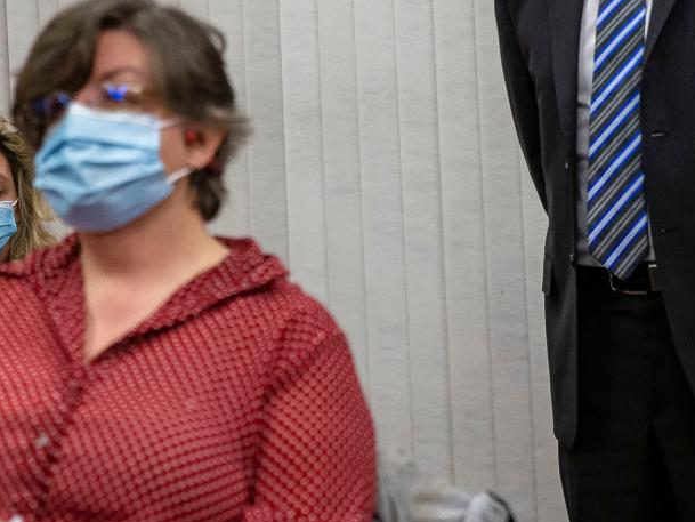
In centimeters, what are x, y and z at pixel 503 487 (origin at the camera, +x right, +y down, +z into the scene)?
(41, 59, 432)

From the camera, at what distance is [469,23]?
4.32m

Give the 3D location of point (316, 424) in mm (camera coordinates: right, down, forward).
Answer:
(-36, 193, 1969)

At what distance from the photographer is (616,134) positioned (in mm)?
2810

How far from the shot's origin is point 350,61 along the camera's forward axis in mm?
4435

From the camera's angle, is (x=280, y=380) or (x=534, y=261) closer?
(x=280, y=380)

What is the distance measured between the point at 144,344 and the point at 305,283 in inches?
97.3

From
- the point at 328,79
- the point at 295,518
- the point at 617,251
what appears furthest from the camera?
the point at 328,79

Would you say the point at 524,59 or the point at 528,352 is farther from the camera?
the point at 528,352

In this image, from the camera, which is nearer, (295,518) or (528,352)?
(295,518)

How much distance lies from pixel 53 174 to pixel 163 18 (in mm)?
240

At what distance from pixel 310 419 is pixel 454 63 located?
2.48m

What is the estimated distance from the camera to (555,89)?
2901mm

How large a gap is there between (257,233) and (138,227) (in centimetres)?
246

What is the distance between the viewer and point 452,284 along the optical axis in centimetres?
434

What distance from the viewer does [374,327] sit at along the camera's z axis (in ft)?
14.6

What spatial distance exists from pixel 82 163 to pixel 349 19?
8.12 ft

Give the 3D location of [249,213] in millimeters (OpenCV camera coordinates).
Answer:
(-271, -133, 4580)

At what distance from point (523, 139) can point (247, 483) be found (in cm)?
146

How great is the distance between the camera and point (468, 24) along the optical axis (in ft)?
14.2

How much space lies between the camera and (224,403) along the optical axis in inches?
78.5

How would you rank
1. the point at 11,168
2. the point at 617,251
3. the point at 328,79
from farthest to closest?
1. the point at 328,79
2. the point at 11,168
3. the point at 617,251

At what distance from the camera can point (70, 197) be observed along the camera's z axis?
2041 millimetres
